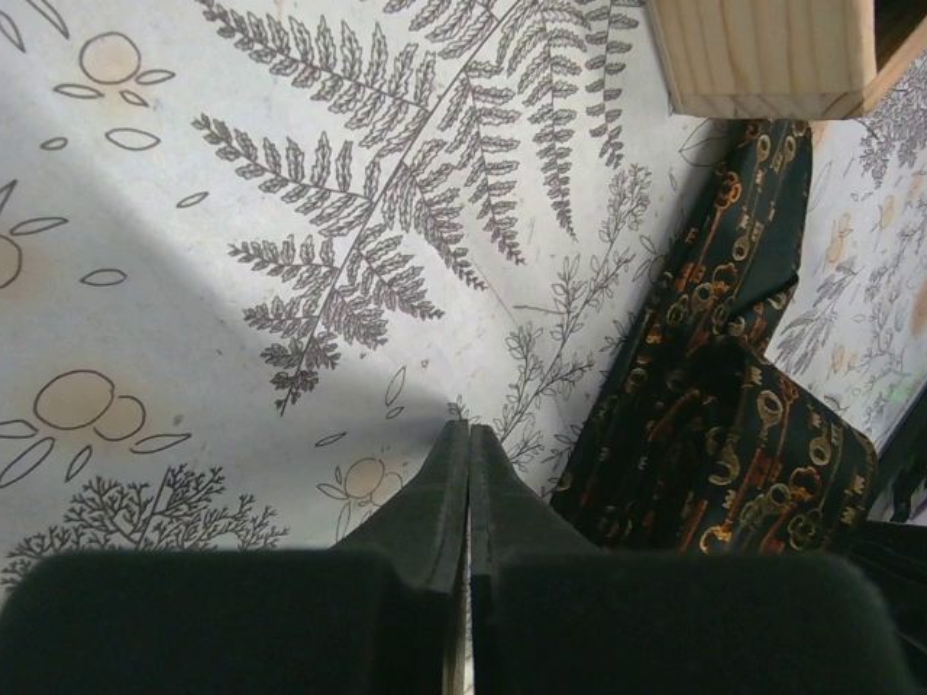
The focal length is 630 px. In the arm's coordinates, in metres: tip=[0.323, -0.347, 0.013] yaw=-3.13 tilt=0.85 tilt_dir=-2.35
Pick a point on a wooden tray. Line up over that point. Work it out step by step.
Wooden tray: at (765, 58)
Where the gripper would land: (459, 425)
Error right in the picture ~ 0.062 m
Error up in the picture ~ 0.084 m
Picture right, in the arm's axes = (cos(yaw), sin(yaw)) = (cos(-3.13), sin(-3.13)) = (-1.000, -0.012)
Picture up, in the arm's axes = (-sin(yaw), cos(yaw)) = (0.012, -1.000)
Move = error right * picture right + error up * picture up = 0.062 * (-1.000, -0.012) + 0.084 * (0.012, -1.000) = (-0.061, -0.085) m
New position = tip + move = (0.323, -0.347) + (-0.061, -0.085) = (0.262, -0.432) m
Length of the move = sqrt((-0.061)**2 + (-0.085)**2) = 0.105 m
Lined up before the move (within 0.02 m)? 0.105 >= 0.02, so no
